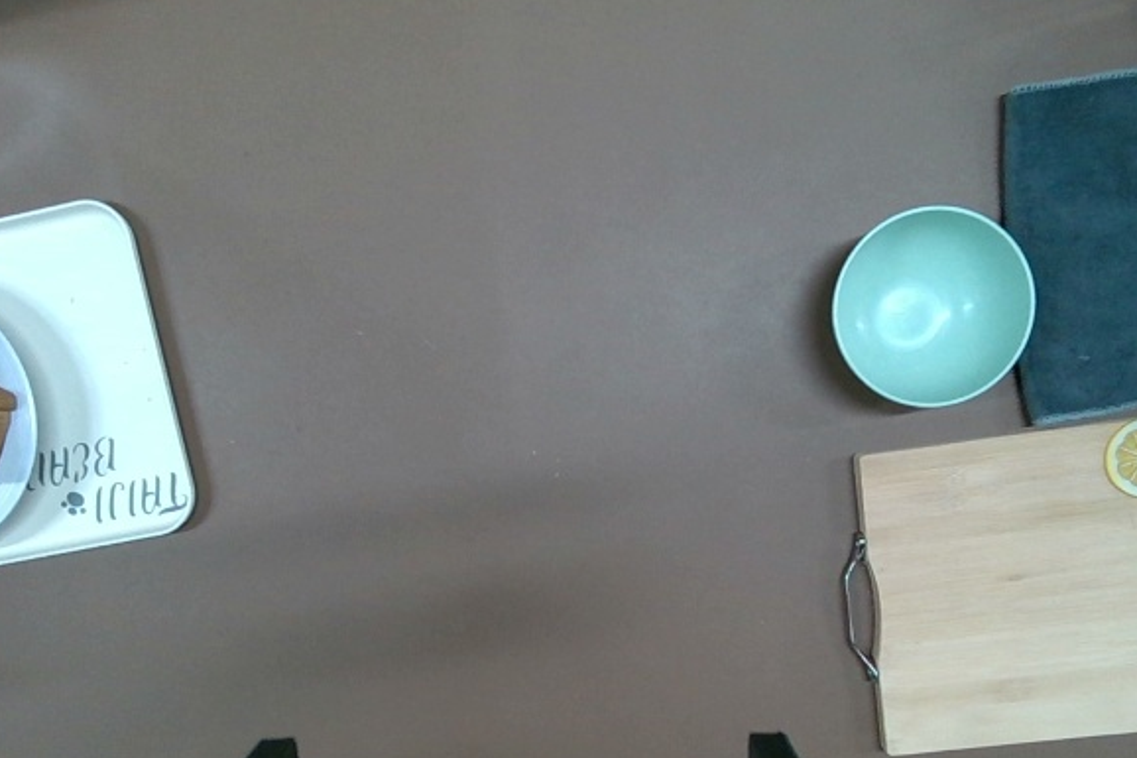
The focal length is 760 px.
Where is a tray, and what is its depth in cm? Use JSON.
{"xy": [54, 274], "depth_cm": 59.5}
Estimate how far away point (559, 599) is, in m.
0.60
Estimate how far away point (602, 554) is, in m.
0.59
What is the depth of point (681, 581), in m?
0.59
